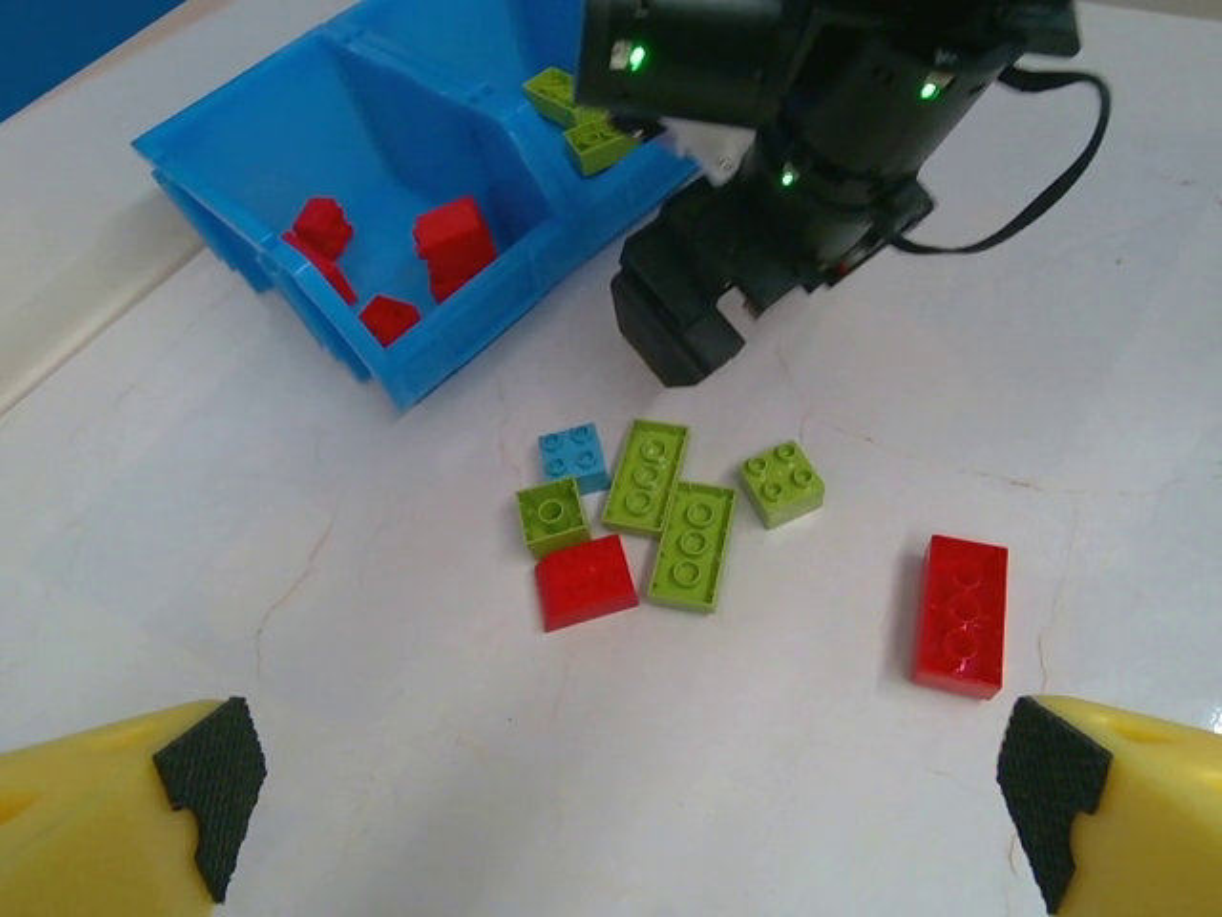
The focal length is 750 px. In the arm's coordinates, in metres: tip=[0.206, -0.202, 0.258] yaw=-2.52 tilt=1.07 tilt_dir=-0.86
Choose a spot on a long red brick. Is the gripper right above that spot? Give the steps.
Long red brick: pixel (959, 612)
Going straight down, the gripper lands at: (727, 901)
Gap right in the image ≈ 0.108 m
Gap up in the image ≈ 0.103 m
Image right, in the arm's axes = (cos(yaw), sin(yaw)) = (cos(-2.52), sin(-2.52)) = (-0.813, -0.582)
Image up, in the arm's axes = (-sin(yaw), cos(yaw)) = (0.582, -0.813)
Move = gap right * image right + gap up * image up = 0.108 * (-0.813, -0.582) + 0.103 * (0.582, -0.813) = (-0.028, -0.147) m
New position = tip + move = (0.206, -0.202) + (-0.028, -0.147) = (0.178, -0.349) m
Length of the move = sqrt((-0.028)^2 + (-0.147)^2) = 0.150 m
Lined up (within 0.02 m)? 0.150 >= 0.02, so no
